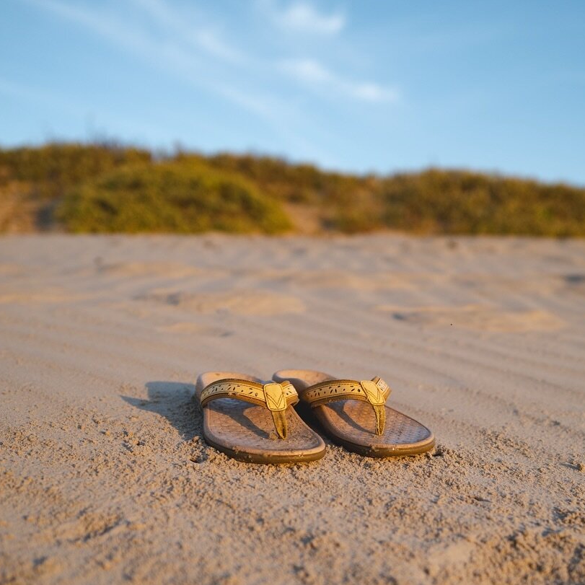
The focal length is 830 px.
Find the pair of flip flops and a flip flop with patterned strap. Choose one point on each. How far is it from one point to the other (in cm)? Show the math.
Pair of flip flops: pixel (287, 432), depth: about 101.6 cm
Flip flop with patterned strap: pixel (358, 414), depth: about 111.3 cm
Offset across the image: about 9.1 cm
Depth offset = 111.3 - 101.6 = 9.7 cm
Total distance = sqrt(offset across the image^2 + depth offset^2) = sqrt(9.1^2 + 9.7^2) = 13.3 cm
